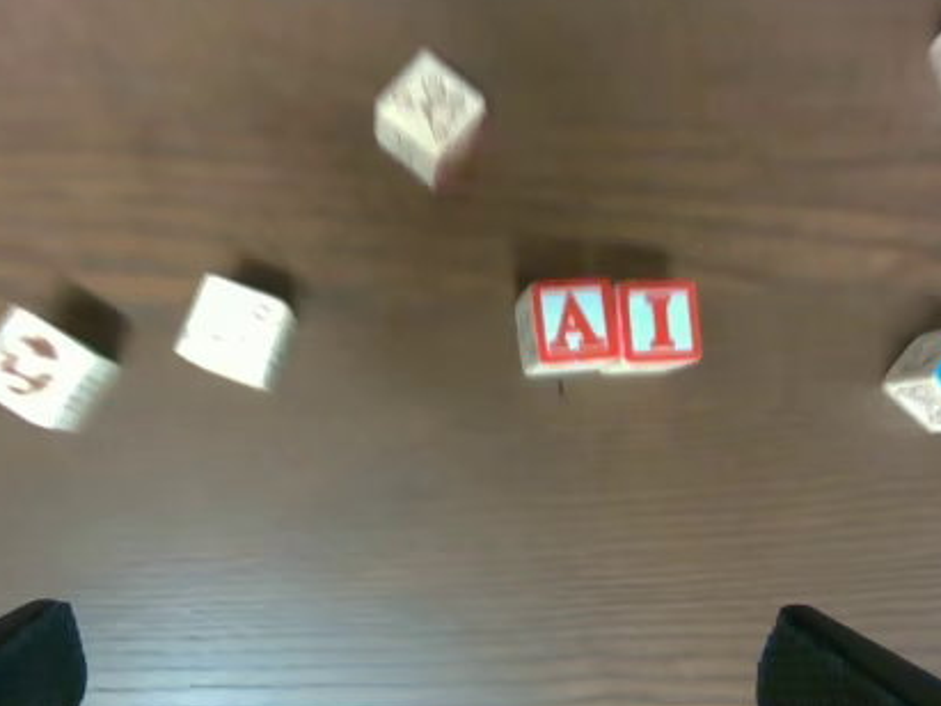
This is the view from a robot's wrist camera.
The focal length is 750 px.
> What forward advance puts the fingertips level with the block near (568, 328)? Reply in plain English.
Roughly 0.175 metres ahead of the tips.
> In the left-right direction, how far is the block near (568, 328) from the fingers? Reply in plain English.
That's 0.055 metres right.
